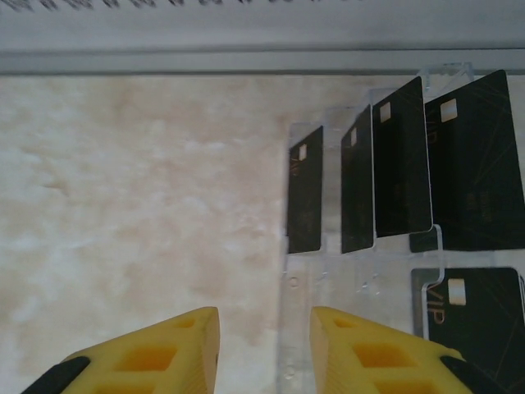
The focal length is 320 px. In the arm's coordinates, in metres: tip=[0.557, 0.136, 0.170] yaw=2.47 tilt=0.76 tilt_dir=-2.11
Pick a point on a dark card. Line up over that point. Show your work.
Dark card: pixel (305, 176)
Going straight down, the gripper lands at: (289, 308)
Gap right in the image ≈ 0.015 m
Gap up in the image ≈ 0.090 m
Image right, in the arm's axes = (cos(yaw), sin(yaw)) = (cos(2.47), sin(2.47)) = (-0.783, 0.622)
Image up, in the arm's axes = (-sin(yaw), cos(yaw)) = (-0.622, -0.783)
Move = gap right * image right + gap up * image up = 0.015 * (-0.783, 0.622) + 0.090 * (-0.622, -0.783) = (-0.068, -0.061) m
Target = tip + move = (0.557, 0.136) + (-0.068, -0.061) = (0.489, 0.075) m
Length of the move = sqrt((-0.068)^2 + (-0.061)^2) = 0.091 m
Already lined up (within 0.02 m)? 0.091 >= 0.02, so no
